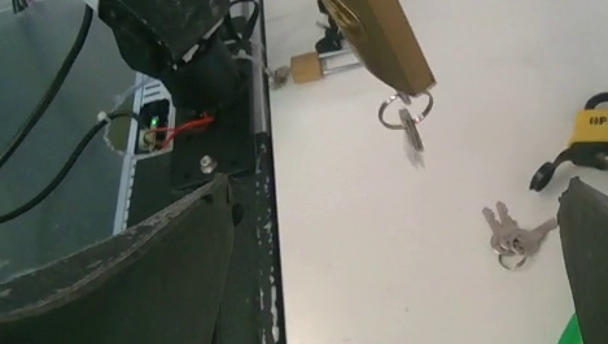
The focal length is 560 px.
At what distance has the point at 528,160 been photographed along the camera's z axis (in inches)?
15.61

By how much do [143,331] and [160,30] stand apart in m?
0.348

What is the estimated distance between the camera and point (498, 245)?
1.204 feet

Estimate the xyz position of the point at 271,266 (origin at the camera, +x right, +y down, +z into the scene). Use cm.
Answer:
(-2.1, 6.7, 41.7)

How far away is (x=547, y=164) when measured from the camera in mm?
366

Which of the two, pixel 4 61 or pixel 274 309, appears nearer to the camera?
pixel 274 309

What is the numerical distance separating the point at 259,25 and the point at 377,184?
0.244 m

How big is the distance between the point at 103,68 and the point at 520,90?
16.70 inches

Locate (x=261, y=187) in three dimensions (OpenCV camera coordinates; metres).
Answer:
(-0.032, 0.012, 0.460)

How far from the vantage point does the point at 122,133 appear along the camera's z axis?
54.7 centimetres

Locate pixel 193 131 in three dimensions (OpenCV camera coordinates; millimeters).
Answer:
(-93, -36, 508)

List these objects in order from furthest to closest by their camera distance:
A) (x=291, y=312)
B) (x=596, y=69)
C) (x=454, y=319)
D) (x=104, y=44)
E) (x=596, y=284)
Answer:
(x=104, y=44) → (x=596, y=69) → (x=291, y=312) → (x=454, y=319) → (x=596, y=284)

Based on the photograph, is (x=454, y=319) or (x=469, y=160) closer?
(x=454, y=319)

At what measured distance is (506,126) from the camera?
419 mm

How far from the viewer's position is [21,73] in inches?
25.67

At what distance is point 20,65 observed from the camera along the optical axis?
0.661m

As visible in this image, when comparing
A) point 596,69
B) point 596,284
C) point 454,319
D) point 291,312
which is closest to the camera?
point 596,284

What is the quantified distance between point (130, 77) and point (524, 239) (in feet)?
1.371

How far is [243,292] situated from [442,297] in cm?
14.1

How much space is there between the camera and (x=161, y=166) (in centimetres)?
50.3

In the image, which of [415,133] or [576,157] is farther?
[415,133]

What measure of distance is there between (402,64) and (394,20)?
14mm

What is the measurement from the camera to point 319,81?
511 mm
